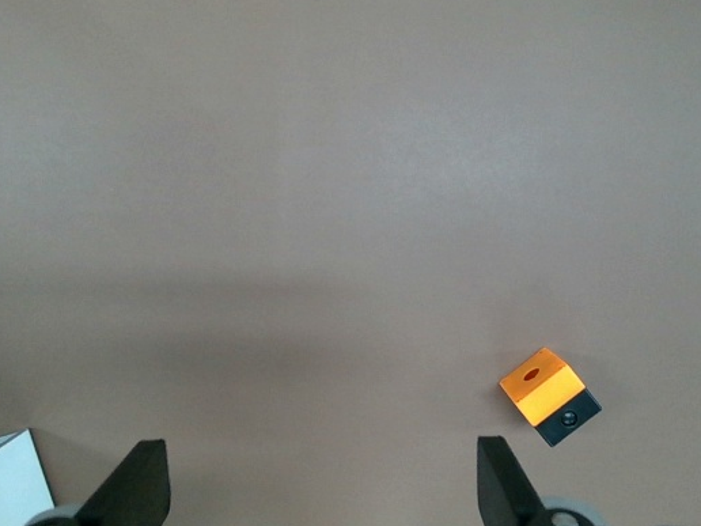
Question: Report the depth value at the orange square block at (548, 393).
Answer: Roughly 56.8 centimeters from the viewpoint.

Question: What distance separates the spot at (580, 208) from the spot at (469, 142)?
Answer: Somewhere around 15.4 centimeters.

Question: Using depth, how far is the orange square block at (548, 393) from the spot at (618, 243)?
Answer: approx 20.1 centimeters

Question: Guess how far the spot at (610, 489) is from the lens.
Answer: I'd estimate 65.5 centimeters.

Question: what depth is the spot at (618, 243) at
Answer: It's 61.8 centimeters away.

Question: Is the spot at (580, 208) more remote from the camera than the spot at (128, 461)? Write 1 for yes and 0 for no.
Answer: 1

